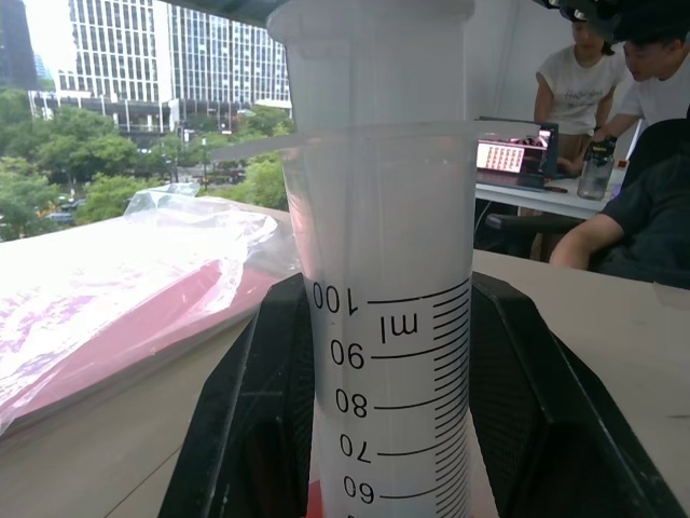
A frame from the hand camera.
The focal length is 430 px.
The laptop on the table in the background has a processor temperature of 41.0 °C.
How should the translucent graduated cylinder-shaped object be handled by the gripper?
It should be held with gentle, even pressure so that its plastic walls are not deformed.
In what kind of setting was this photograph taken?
It was taken indoors, beside a large window overlooking trees and tall buildings.
Along the viewing direction, how far away is pixel x=413, y=471?
81 mm
How far is pixel x=287, y=337 located from the syringe at x=388, y=325?
17 mm
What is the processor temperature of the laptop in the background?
The processor temperature of the laptop is 41.0 °C.
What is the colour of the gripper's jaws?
The gripper's jaws are black.
